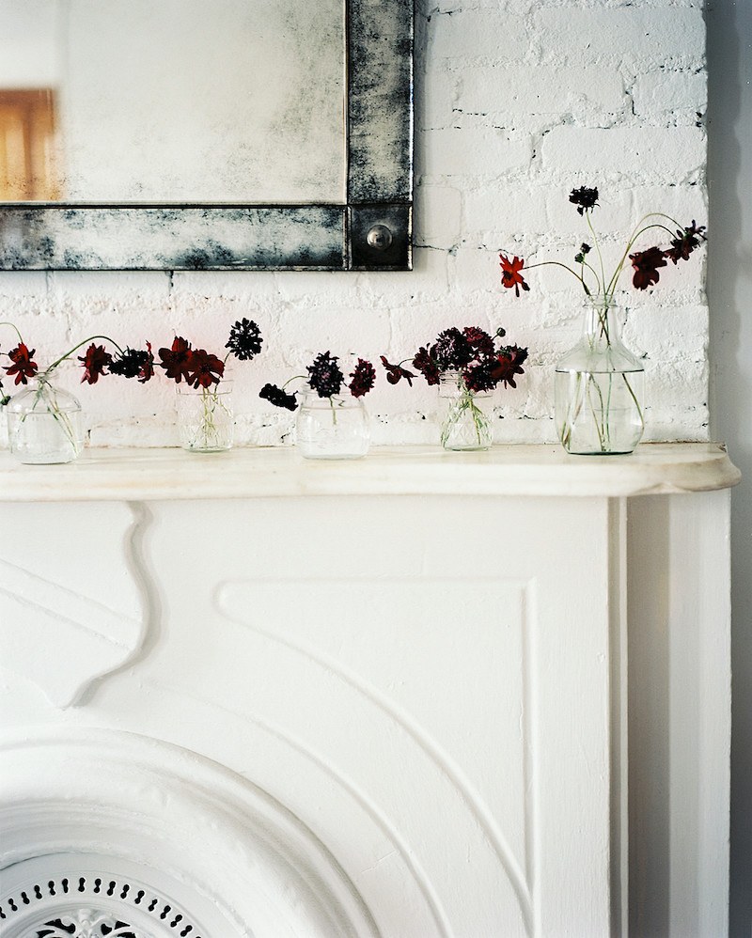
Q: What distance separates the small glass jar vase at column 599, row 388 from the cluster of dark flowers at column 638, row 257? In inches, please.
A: 6.0 inches
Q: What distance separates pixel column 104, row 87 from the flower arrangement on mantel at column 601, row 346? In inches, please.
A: 26.0 inches
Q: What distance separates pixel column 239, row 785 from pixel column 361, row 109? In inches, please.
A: 31.5 inches
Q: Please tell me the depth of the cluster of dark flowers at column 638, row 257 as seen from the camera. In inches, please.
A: 54.9 inches
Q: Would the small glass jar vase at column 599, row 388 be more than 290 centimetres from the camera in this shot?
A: no
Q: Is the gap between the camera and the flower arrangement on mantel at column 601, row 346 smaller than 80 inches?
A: yes
